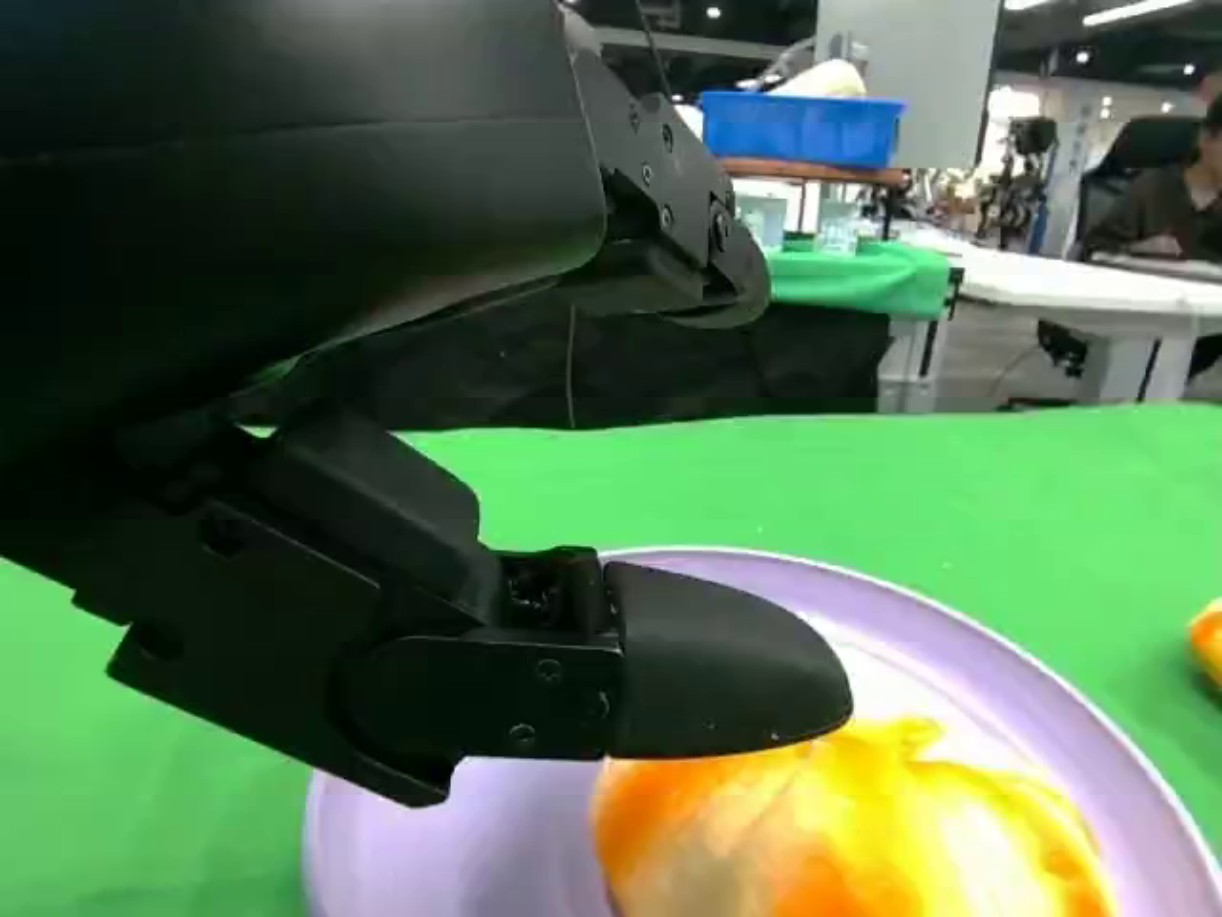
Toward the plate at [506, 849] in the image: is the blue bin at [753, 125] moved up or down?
down

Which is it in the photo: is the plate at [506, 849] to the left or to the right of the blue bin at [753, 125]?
left

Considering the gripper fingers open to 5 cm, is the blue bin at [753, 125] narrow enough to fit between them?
no

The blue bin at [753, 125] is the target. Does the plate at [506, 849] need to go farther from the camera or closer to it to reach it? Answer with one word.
farther

